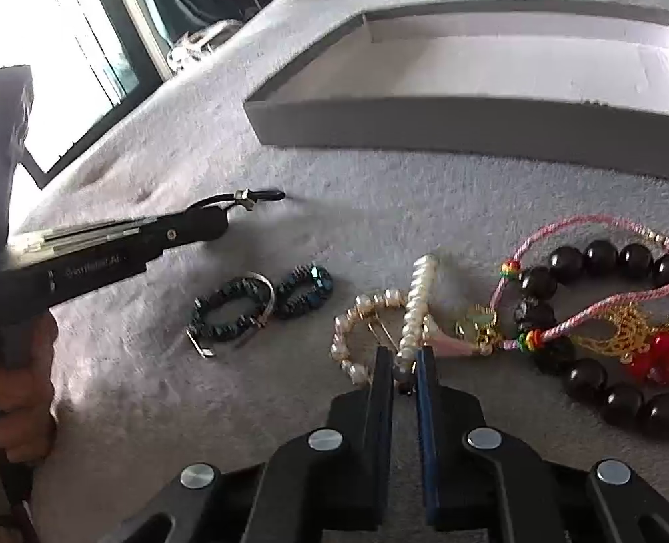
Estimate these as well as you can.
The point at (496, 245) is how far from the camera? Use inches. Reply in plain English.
The point at (496, 245) is at a depth of 6 in.

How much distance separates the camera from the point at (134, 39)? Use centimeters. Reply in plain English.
In camera coordinates, the point at (134, 39) has a depth of 168 cm.

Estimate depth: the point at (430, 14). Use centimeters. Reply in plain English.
The point at (430, 14) has a depth from the camera of 31 cm.

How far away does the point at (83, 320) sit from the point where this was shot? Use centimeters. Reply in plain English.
The range from the camera to the point at (83, 320) is 22 cm.

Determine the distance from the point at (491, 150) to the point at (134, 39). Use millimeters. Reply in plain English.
The segment joining the point at (491, 150) and the point at (134, 39) has a length of 2176 mm.

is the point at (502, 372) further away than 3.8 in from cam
Yes.

